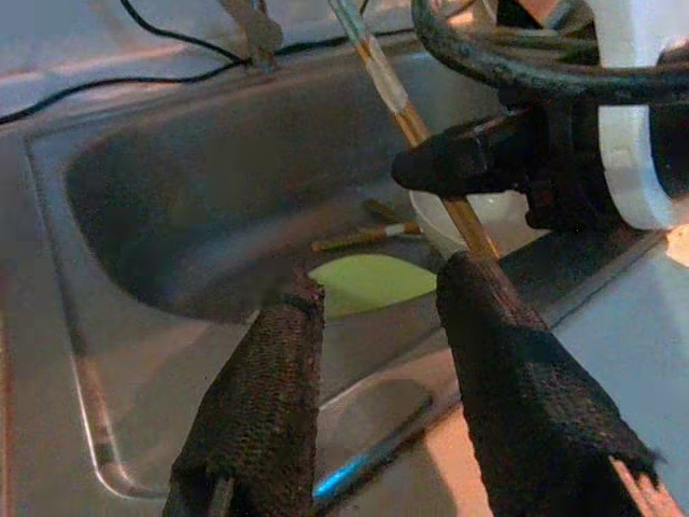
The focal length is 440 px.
[request] Does the camera see the spot at [528, 68] from a shorter distance than the spot at [296, 405]?
1) No 2) Yes
[reply] 1) No
[request] Distance of the spot at [257, 77] from the lens?
1) 23cm 2) 46cm
[reply] 2) 46cm
[request] Tell me the distance from the viewpoint to the spot at [240, 66].
1) 49cm 2) 23cm
[reply] 1) 49cm
[request] Tell me if the spot at [64, 250] is farther away than the spot at [669, 39].
1) No 2) Yes
[reply] 2) Yes
[request] Quick check: how far is the spot at [240, 66] from the spot at [64, 250]?
1) 35cm 2) 298cm 3) 72cm 4) 146cm
[reply] 1) 35cm
